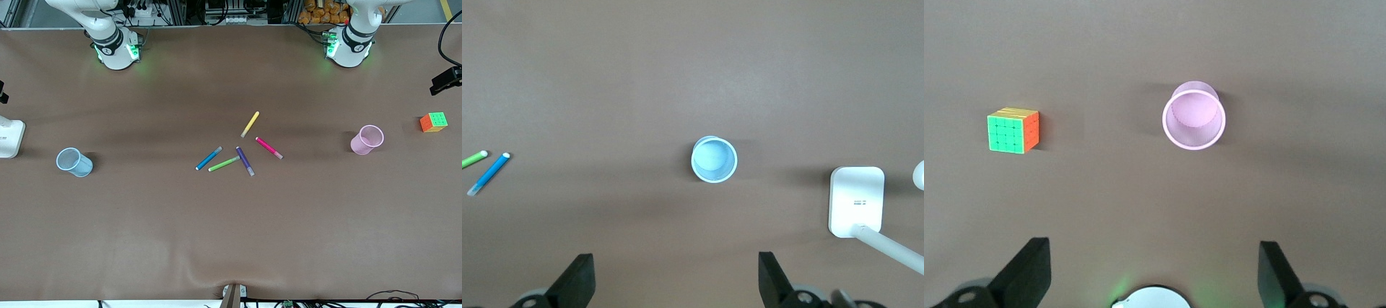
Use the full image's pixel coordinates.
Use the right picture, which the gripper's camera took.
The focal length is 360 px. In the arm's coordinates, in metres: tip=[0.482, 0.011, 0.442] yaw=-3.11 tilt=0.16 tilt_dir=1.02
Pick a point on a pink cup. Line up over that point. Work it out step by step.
Pink cup: pixel (1192, 116)
Where the gripper would land: (1193, 108)
Gap right in the picture ≈ -0.001 m
Gap up in the picture ≈ -0.013 m
Picture right, in the arm's axes = (cos(yaw), sin(yaw)) = (cos(-3.11), sin(-3.11)) = (-1.000, -0.032)
Picture up, in the arm's axes = (-sin(yaw), cos(yaw)) = (0.032, -1.000)
Move = gap right * picture right + gap up * picture up = -0.001 * (-1.000, -0.032) + (-0.013) * (0.032, -1.000) = (0.001, 0.013) m
Goal = tip + move = (0.482, 0.011) + (0.001, 0.013) = (0.483, 0.024) m
Distance to move = sqrt(0.001^2 + 0.013^2) = 0.013 m
Lined up already (within 0.02 m)? 0.013 < 0.02, so yes
